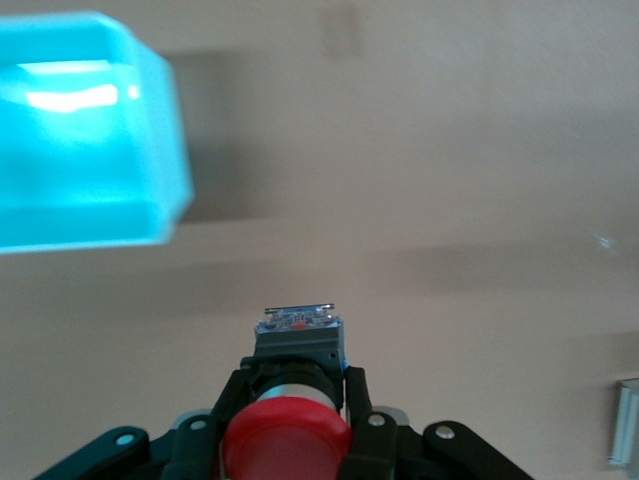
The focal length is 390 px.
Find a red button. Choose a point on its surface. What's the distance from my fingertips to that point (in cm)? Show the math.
Where the fingertips would meet: pixel (298, 390), depth ≈ 16.4 cm
Red button: pixel (283, 437), depth ≈ 10.9 cm
Ahead = object depth - fingertip depth = 10.9 - 16.4 = -5.5 cm
Right of the fingertips ≈ -0.1 cm
Down from the fingertips ≈ -0.8 cm
Distance = sqrt(ahead^2 + right^2 + down^2) = sqrt((-5.5)^2 + (-0.1)^2 + (-0.8)^2) = 5.6 cm
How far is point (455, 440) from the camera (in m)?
0.104
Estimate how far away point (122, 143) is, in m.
0.263
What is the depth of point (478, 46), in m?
0.245
